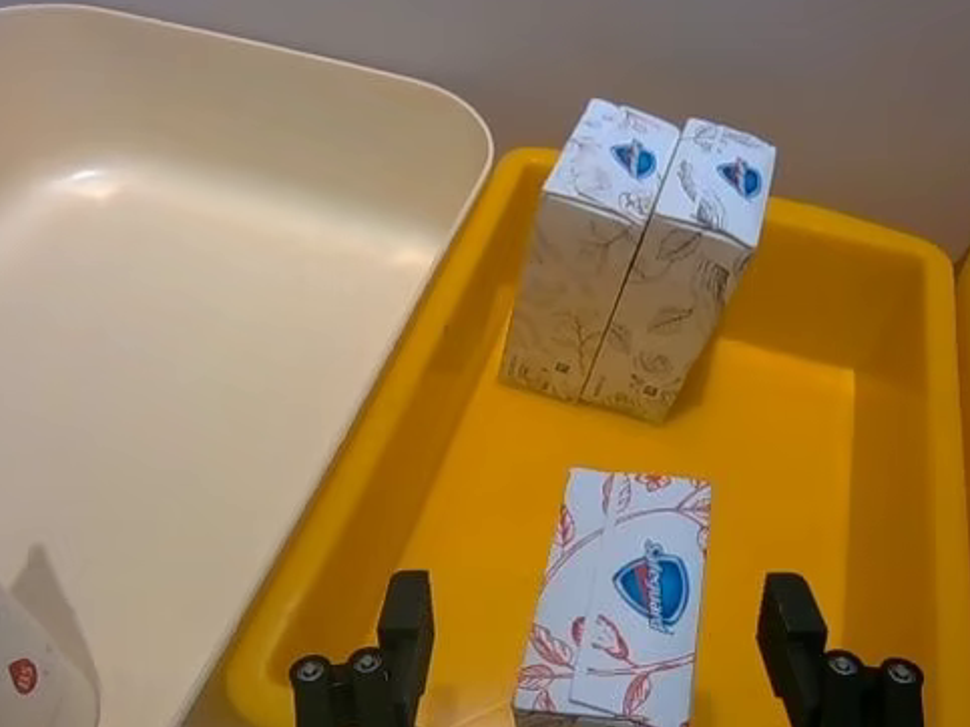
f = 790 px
1. Tell me the width of the white carton at [607, 177] in the real world.
The width of the white carton at [607, 177] is 3.3 centimeters.
2. distance from camera to the white carton at [607, 177]?
From where the picture was taken, the white carton at [607, 177] is about 25.7 centimeters away.
